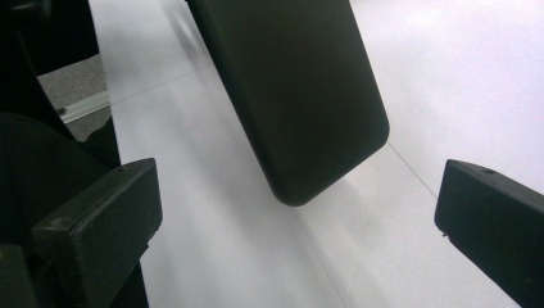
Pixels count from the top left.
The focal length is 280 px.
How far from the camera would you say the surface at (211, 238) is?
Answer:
~19.5 centimeters
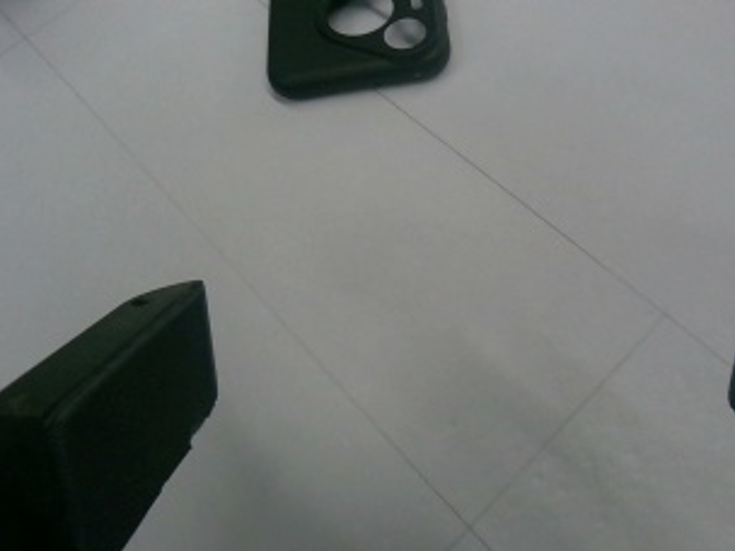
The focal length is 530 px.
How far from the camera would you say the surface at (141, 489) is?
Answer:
~7.4 centimeters
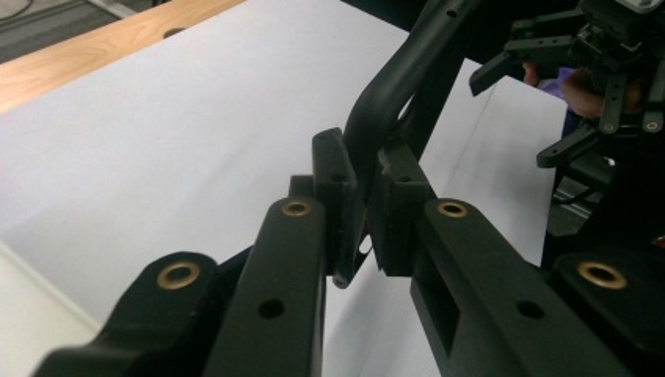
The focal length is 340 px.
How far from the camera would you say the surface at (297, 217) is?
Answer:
~7.9 centimeters
